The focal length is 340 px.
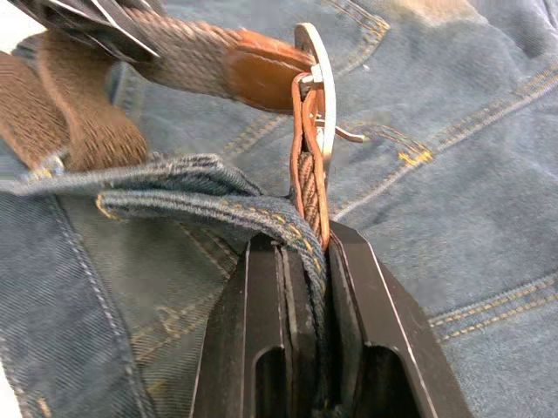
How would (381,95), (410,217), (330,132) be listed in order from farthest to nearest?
1. (381,95)
2. (410,217)
3. (330,132)

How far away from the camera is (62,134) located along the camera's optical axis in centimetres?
12.8

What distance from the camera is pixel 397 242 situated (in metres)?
0.124

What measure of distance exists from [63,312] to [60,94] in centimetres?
7.7

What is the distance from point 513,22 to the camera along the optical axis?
0.188m

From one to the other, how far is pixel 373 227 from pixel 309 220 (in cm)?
6.1

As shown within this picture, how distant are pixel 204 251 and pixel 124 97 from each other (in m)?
0.116

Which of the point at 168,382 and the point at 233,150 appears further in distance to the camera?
the point at 233,150

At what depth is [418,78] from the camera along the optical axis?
18.4cm

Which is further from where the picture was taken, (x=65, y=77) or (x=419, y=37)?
(x=419, y=37)

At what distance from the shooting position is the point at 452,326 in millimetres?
105

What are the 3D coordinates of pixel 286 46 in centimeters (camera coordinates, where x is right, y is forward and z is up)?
(0.2, 10.3, 4.9)

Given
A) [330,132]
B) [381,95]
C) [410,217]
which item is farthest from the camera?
[381,95]

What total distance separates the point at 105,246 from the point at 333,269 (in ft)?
0.289

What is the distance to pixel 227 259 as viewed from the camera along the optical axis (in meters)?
0.112

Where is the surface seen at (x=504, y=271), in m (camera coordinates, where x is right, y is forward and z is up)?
(0.076, 0.114, -0.022)

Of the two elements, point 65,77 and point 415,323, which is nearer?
point 415,323

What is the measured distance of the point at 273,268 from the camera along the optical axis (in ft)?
0.218

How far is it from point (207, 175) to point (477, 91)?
0.151 m

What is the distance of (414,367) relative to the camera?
54 mm

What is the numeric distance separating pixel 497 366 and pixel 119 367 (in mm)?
112

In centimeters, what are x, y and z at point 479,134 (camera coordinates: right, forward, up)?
(9.1, 15.2, 3.2)

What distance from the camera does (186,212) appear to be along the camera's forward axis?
0.287 feet
